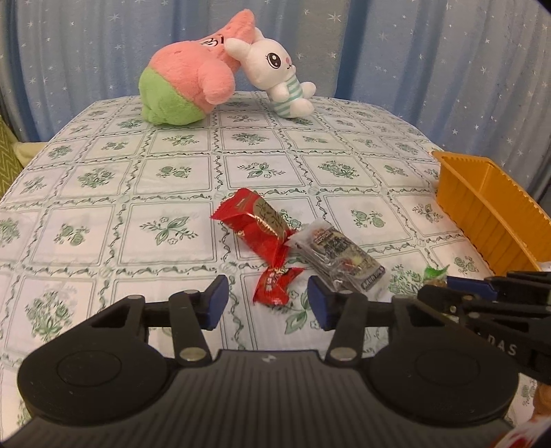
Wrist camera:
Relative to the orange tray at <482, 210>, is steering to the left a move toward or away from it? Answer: Away from
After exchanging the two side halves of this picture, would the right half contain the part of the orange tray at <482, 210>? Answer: No
